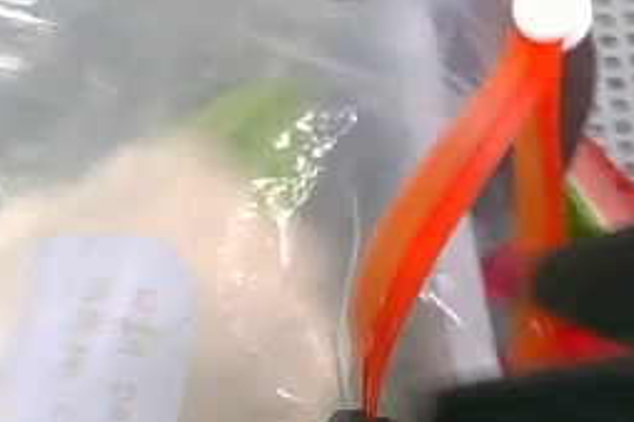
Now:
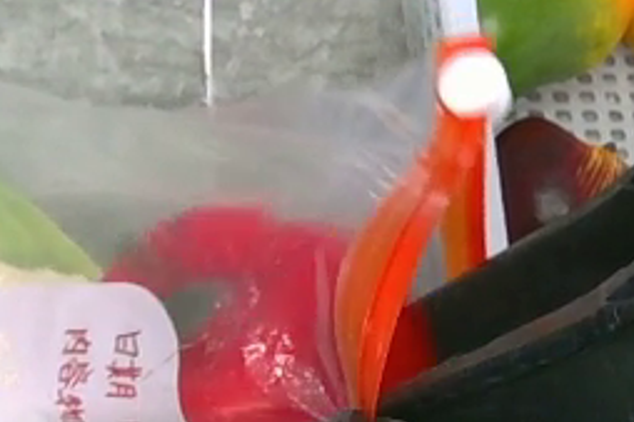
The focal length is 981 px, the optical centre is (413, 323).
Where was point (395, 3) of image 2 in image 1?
out of view
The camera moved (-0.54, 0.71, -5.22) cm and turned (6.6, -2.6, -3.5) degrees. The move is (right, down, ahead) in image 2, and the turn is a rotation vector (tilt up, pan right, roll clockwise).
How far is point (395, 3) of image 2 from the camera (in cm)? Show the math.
Same point in image 1: out of view, so can't triangulate
Estimated depth ≈ 44.0 cm
